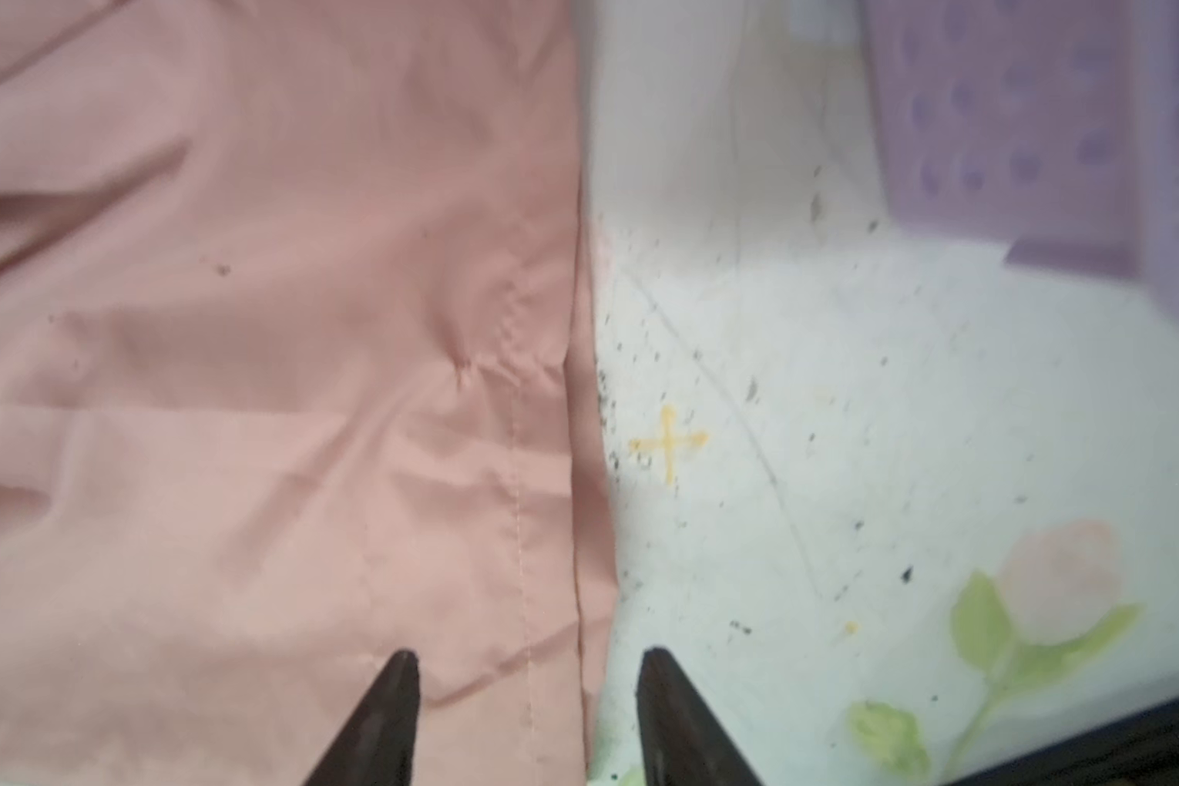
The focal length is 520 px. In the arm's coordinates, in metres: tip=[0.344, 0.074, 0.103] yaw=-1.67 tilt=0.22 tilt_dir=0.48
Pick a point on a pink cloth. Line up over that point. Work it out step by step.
Pink cloth: at (201, 411)
Spot straight below the gripper: (555, 466)
Gap right in the image ≈ -0.114 m
Gap up in the image ≈ 0.020 m
Image right, in the arm's axes = (cos(yaw), sin(yaw)) = (cos(-1.67), sin(-1.67)) = (-0.099, -0.995)
Image up, in the arm's axes = (-sin(yaw), cos(yaw)) = (0.995, -0.099)
Move = gap right × image right + gap up × image up = -0.114 × (-0.099, -0.995) + 0.020 × (0.995, -0.099) = (0.031, 0.111) m
Goal = tip + move = (0.344, 0.074) + (0.031, 0.111) = (0.375, 0.185) m
Length of the move = √(0.031² + 0.111²) = 0.115 m
Lined up already (within 0.02 m)? 0.115 ≥ 0.02, so no
